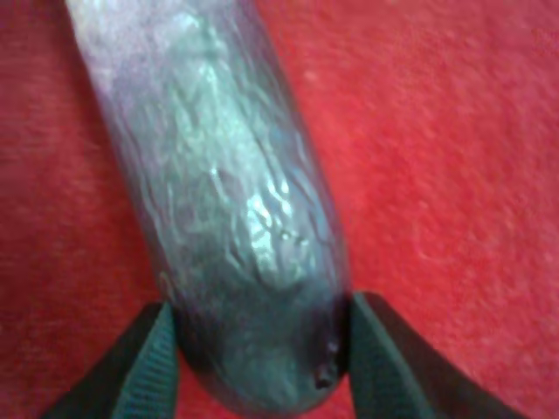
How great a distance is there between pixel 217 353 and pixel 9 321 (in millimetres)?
73

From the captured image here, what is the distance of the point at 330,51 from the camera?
0.450ft

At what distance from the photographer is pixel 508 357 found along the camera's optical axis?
0.516 ft

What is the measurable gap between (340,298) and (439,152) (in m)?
0.059

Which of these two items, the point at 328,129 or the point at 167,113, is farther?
the point at 328,129

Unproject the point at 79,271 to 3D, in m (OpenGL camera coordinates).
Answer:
(-0.055, -0.014, -0.144)

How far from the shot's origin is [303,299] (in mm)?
101

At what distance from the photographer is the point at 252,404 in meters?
0.106

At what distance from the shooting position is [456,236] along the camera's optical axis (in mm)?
149

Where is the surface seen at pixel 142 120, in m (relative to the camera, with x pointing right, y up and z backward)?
(-0.026, 0.018, -0.098)

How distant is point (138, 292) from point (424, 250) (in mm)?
79

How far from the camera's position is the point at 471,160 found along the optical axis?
145mm

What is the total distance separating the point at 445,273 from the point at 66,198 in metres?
0.104

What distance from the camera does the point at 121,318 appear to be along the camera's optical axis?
147mm

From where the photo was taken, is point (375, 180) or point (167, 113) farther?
point (375, 180)

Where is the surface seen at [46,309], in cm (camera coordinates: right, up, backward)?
(-6.4, -2.4, -14.5)

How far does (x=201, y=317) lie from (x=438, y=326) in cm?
8.0

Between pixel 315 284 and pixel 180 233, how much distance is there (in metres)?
0.027

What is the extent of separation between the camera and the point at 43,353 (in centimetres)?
14.7

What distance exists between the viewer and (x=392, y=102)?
0.462ft

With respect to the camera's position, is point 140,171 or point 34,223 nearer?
point 140,171
